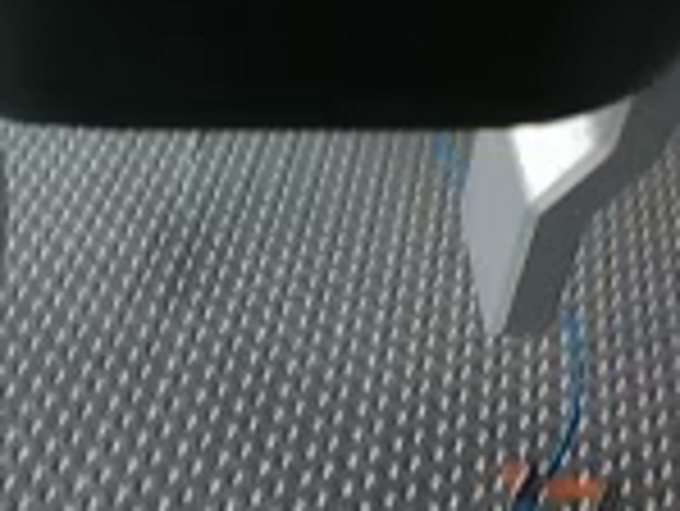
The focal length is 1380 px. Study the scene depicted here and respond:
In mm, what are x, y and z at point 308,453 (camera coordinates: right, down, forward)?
(-16, 96, 676)

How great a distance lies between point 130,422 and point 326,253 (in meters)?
0.196

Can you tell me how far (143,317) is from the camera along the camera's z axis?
2.421 feet

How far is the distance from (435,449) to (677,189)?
13.25 inches

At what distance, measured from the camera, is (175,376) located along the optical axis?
27.69 inches

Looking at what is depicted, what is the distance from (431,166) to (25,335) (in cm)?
32.3

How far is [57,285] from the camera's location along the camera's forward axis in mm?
746

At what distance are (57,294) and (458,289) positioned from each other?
231mm

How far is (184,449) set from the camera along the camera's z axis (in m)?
0.661

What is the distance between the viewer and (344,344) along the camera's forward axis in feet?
2.461

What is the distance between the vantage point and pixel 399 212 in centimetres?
86.9

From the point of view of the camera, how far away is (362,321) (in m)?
0.771

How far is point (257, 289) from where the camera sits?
777mm

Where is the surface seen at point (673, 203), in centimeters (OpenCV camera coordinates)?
(21.2, -3.4, 93.5)

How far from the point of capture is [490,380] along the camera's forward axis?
749mm

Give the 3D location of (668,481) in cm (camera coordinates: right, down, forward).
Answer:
(15.8, 11.0, 71.1)
